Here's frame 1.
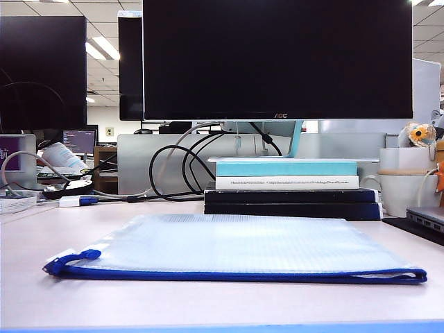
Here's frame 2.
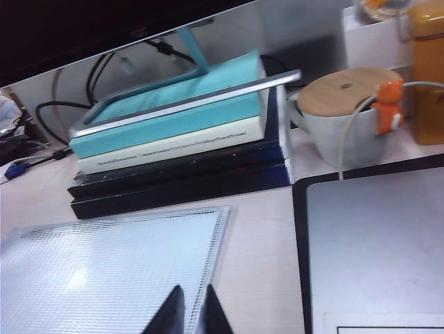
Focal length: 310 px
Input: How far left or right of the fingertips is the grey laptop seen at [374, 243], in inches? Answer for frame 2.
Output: 4.5 inches right
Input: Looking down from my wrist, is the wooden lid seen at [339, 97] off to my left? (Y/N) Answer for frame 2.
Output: N
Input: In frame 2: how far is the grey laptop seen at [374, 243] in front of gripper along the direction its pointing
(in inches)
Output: 4.2 inches
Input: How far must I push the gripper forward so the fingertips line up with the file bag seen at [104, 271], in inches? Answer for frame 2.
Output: 6.2 inches
